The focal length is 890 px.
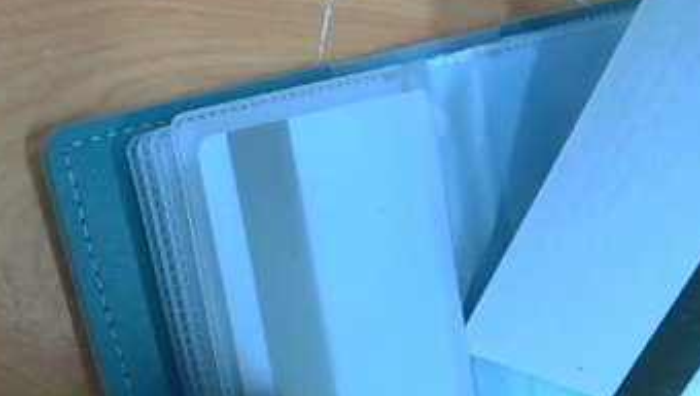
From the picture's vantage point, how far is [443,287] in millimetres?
174

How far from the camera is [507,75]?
0.607 feet

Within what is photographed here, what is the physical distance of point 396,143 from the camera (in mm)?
168

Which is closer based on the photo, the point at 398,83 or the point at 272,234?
the point at 272,234

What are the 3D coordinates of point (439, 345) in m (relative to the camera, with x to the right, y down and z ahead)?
(0.017, 0.028, 0.173)

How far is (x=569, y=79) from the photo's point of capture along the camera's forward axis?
7.62 inches

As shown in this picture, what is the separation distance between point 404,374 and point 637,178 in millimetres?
56

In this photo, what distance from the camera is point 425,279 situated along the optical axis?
17.1 cm

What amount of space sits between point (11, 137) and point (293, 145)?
0.046 meters

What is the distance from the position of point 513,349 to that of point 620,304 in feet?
0.071

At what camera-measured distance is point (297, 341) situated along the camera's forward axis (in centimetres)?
15.1

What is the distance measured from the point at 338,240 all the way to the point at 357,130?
0.020 m

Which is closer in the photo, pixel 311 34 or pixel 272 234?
pixel 272 234

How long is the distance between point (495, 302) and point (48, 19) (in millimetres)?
98

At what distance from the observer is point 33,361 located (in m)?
0.138

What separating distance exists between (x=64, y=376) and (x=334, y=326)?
0.047 metres

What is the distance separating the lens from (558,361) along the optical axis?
183mm

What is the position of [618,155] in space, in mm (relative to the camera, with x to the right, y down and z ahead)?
(48, -7, 173)

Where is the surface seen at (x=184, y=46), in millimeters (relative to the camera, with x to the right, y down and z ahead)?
(-29, -26, 156)

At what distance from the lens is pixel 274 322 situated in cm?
14.8
